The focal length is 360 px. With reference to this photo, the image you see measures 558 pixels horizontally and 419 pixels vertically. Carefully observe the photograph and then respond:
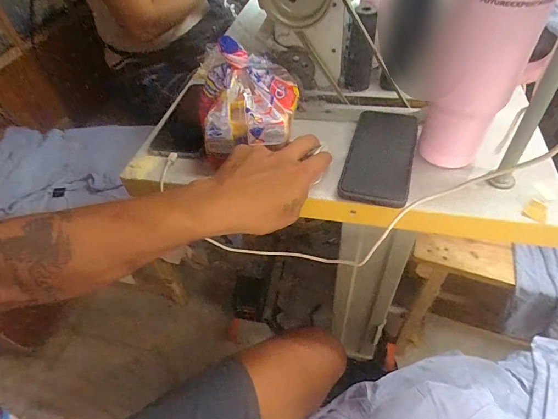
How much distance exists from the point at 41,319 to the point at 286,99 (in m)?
1.068

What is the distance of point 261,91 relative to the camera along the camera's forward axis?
1.375ft

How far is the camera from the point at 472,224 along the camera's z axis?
39.5cm

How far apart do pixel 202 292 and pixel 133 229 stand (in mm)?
959

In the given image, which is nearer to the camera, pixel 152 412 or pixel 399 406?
pixel 399 406

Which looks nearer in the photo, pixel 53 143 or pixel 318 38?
pixel 318 38

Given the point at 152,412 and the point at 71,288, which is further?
the point at 152,412

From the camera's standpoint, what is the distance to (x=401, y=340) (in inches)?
36.27

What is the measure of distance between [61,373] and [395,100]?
113.3 centimetres

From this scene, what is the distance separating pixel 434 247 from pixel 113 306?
3.051 ft

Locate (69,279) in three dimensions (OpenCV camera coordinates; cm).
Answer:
(-19.3, 6.5, 32.8)

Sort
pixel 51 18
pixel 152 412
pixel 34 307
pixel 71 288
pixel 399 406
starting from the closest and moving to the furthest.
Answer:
pixel 71 288, pixel 399 406, pixel 152 412, pixel 51 18, pixel 34 307

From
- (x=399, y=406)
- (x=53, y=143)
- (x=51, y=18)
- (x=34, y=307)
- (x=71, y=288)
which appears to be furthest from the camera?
(x=34, y=307)

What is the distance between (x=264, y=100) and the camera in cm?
41.4

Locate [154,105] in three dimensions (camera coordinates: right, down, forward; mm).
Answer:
(-317, -264, 903)

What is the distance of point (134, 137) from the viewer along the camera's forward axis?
79.8 cm

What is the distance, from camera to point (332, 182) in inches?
17.24

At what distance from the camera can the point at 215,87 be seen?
1.414 ft

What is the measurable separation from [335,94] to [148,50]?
47.7cm

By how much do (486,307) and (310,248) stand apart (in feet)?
1.703

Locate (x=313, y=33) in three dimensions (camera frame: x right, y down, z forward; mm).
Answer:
(47, -237, 481)

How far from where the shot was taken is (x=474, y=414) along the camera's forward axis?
1.110 feet

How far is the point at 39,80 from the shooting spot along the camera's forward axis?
2.907 ft
